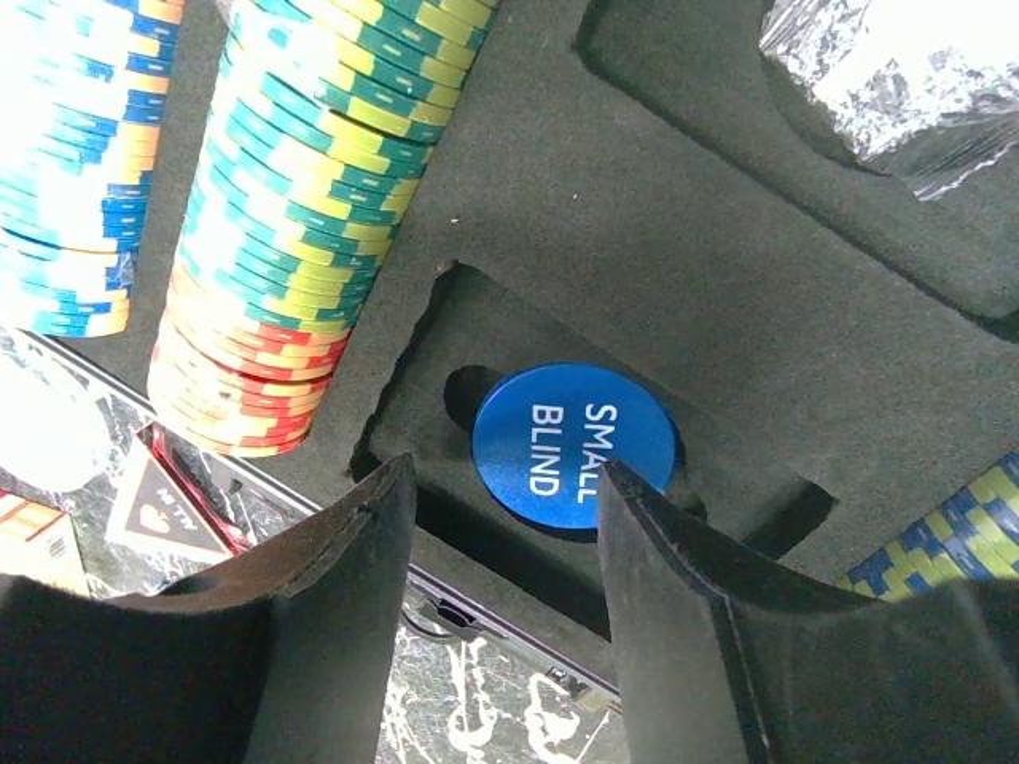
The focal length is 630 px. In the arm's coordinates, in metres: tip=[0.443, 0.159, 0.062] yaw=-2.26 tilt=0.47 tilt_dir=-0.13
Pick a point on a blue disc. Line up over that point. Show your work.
Blue disc: pixel (558, 420)
Going straight down, the gripper lands at: (508, 462)
Gap right in the image ≈ 0.012 m
Gap up in the image ≈ 0.012 m
Image right, in the arm's axes = (cos(yaw), sin(yaw)) = (cos(-2.26), sin(-2.26)) = (-0.636, -0.772)
Image up, in the arm's axes = (-sin(yaw), cos(yaw)) = (0.772, -0.636)
Move = gap right × image right + gap up × image up = 0.012 × (-0.636, -0.772) + 0.012 × (0.772, -0.636) = (0.002, -0.017) m
Goal = tip + move = (0.443, 0.159) + (0.002, -0.017) = (0.445, 0.142) m
Length of the move = √(0.002² + (-0.017)²) = 0.017 m
Lined up already (within 0.02 m)? 0.017 < 0.02, so yes
